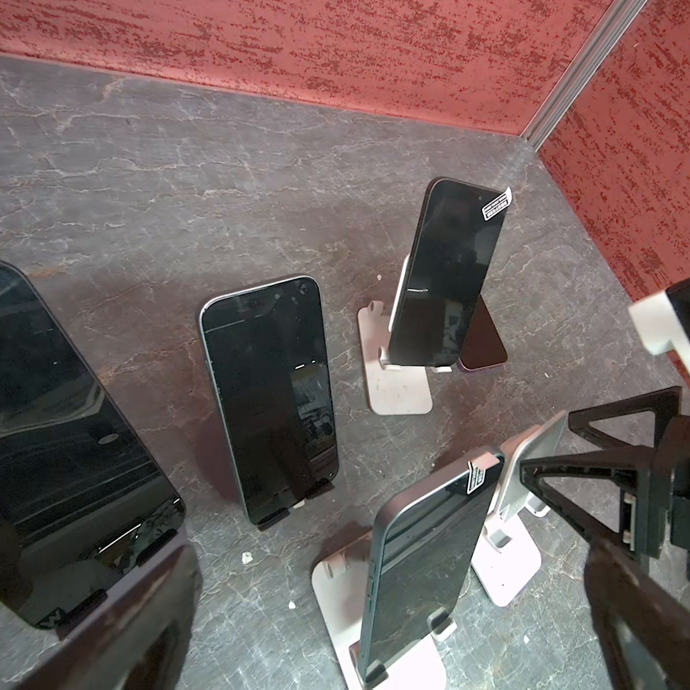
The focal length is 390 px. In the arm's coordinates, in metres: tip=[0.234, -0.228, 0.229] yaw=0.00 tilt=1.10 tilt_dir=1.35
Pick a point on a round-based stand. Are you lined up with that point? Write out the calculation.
Round-based stand: pixel (341, 573)
Going straight down, the gripper lands at: (266, 595)
Gap right in the image: about 0.045 m
Gap up in the image: about 0.012 m
Image right, in the arm's axes = (cos(yaw), sin(yaw)) = (cos(0.00), sin(0.00)) = (1.000, 0.000)
Image up, in the arm's axes = (-sin(yaw), cos(yaw)) = (0.000, 1.000)
Move = gap right * image right + gap up * image up = 0.045 * (1.000, 0.000) + 0.012 * (0.000, 1.000) = (0.045, 0.012) m
Target = tip + move = (0.234, -0.228) + (0.045, 0.012) = (0.279, -0.216) m
Length of the move = sqrt(0.045^2 + 0.012^2) = 0.047 m
Lined up (within 0.02 m)? 0.047 >= 0.02, so no
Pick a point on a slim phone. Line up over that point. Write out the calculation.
Slim phone: pixel (460, 226)
Going straight down, the gripper lands at: (266, 595)
Gap right in the image: about 0.085 m
Gap up in the image: about 0.222 m
Image right, in the arm's axes = (cos(yaw), sin(yaw)) = (cos(0.00), sin(0.00)) = (1.000, 0.000)
Image up, in the arm's axes = (-sin(yaw), cos(yaw)) = (0.000, 1.000)
Move = gap right * image right + gap up * image up = 0.085 * (1.000, 0.000) + 0.222 * (0.000, 1.000) = (0.085, 0.222) m
Target = tip + move = (0.234, -0.228) + (0.085, 0.222) = (0.319, -0.006) m
Length of the move = sqrt(0.085^2 + 0.222^2) = 0.238 m
Lined up before the move (within 0.02 m)? 0.238 >= 0.02, so no
